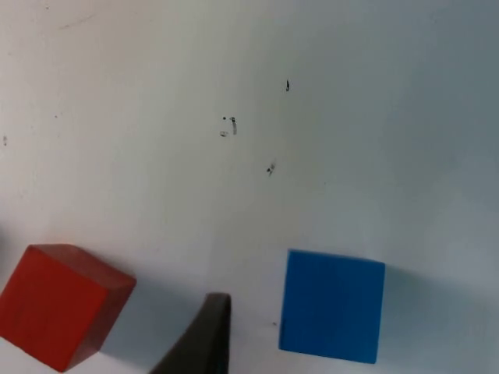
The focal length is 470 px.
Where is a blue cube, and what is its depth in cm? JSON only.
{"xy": [331, 306], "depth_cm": 23.6}
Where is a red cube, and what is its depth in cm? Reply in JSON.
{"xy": [63, 305], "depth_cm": 24.3}
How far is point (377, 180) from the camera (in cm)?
28.8
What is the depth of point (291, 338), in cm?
23.7
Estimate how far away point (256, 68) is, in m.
0.298
